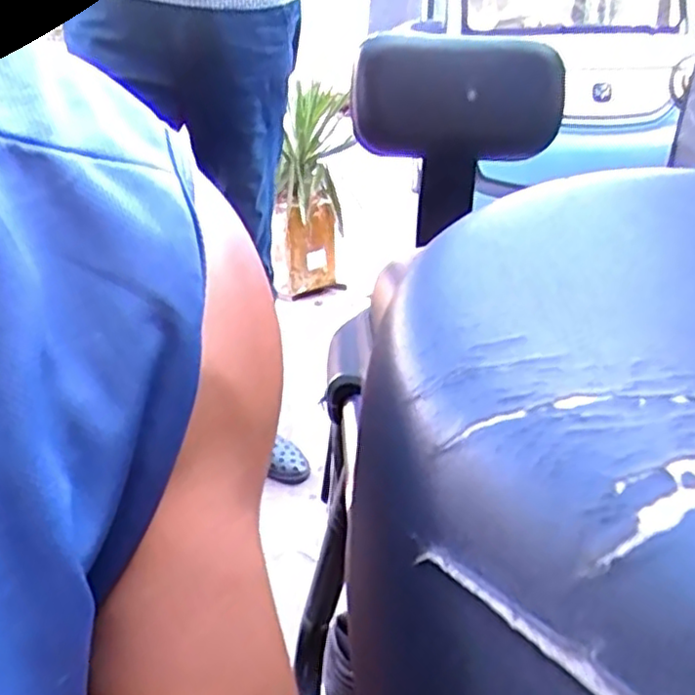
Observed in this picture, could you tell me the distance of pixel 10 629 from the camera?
0.672 ft

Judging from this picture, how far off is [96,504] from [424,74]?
1.476 feet

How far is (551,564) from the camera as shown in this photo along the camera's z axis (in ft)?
0.333

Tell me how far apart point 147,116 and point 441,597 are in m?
0.202

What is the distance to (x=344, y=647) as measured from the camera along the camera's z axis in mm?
401

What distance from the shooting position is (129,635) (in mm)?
243

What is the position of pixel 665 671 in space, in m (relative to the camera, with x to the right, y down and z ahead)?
(0.038, 0.039, 0.085)

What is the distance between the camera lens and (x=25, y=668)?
0.207m

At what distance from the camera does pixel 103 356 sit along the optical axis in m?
0.217

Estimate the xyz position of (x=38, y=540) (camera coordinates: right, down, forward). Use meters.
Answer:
(-0.089, 0.056, 0.204)

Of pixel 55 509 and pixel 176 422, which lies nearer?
pixel 55 509

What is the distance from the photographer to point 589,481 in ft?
0.349

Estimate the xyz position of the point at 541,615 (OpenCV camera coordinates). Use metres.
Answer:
(0.027, 0.037, 0.098)

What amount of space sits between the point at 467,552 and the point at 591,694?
0.095 ft

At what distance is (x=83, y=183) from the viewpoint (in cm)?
21.6

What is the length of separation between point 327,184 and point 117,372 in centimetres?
217.9

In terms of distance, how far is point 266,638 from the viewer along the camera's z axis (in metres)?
0.269

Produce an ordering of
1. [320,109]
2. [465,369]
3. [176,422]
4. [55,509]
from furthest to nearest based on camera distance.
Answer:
[320,109] > [176,422] > [55,509] > [465,369]

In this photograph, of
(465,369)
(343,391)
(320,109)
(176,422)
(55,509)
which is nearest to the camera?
(465,369)

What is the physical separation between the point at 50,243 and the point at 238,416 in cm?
8.8

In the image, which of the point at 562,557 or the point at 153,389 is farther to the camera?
the point at 153,389

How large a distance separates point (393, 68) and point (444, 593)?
509 mm

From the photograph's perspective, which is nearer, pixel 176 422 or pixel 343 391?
pixel 176 422
